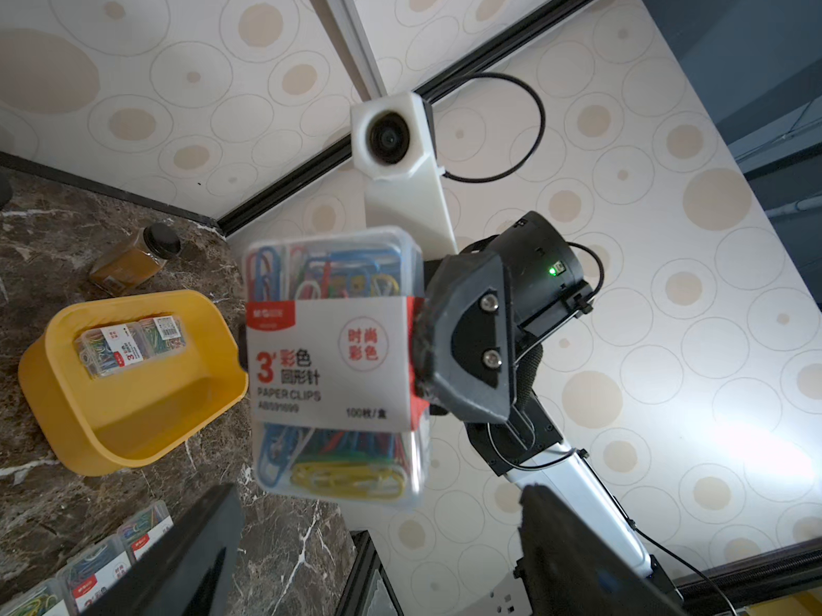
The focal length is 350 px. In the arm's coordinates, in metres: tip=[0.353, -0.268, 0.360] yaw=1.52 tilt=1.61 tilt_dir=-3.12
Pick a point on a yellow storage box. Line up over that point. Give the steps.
Yellow storage box: pixel (116, 421)
Going straight down, the gripper lands at: (378, 500)
Gap right in the image ≈ 0.005 m (measured parallel to the ground, though from here the point appears left of the landing spot)
Gap up in the image ≈ 0.247 m
Image right, in the arm's axes = (cos(yaw), sin(yaw)) = (cos(1.52), sin(1.52)) = (0.051, 0.999)
Image up, in the arm's axes = (-sin(yaw), cos(yaw)) = (-0.999, 0.051)
Move = gap right × image right + gap up × image up = 0.005 × (0.051, 0.999) + 0.247 × (-0.999, 0.051) = (-0.246, 0.018) m
Target = tip + move = (0.353, -0.268) + (-0.246, 0.018) = (0.107, -0.250) m
Length of the move = √((-0.246)² + 0.018²) = 0.247 m
Lined up already (within 0.02 m)? 0.247 ≥ 0.02, so no
